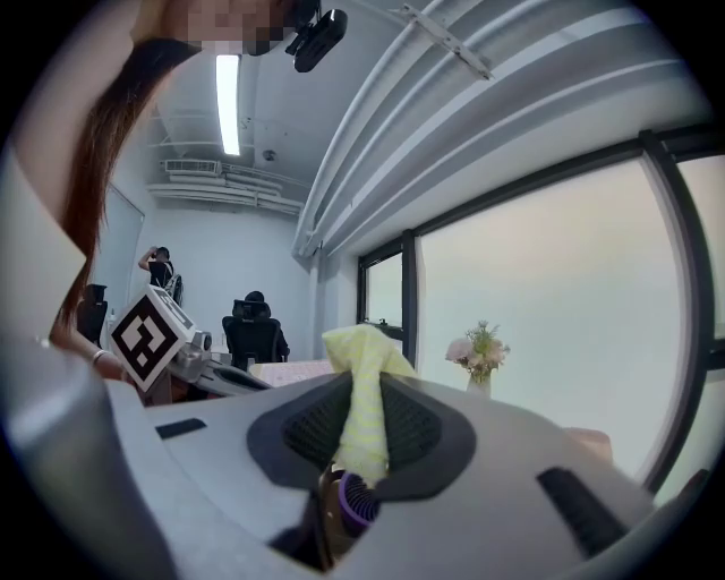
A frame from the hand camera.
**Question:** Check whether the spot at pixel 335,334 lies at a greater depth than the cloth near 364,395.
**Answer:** Yes

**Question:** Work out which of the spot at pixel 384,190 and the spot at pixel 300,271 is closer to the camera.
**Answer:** The spot at pixel 384,190

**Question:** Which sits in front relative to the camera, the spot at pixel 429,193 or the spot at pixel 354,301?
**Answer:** The spot at pixel 429,193

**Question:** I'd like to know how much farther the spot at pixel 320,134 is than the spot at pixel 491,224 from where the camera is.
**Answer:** Around 32.7 in

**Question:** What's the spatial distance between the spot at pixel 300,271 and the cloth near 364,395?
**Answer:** Around 115.6 in

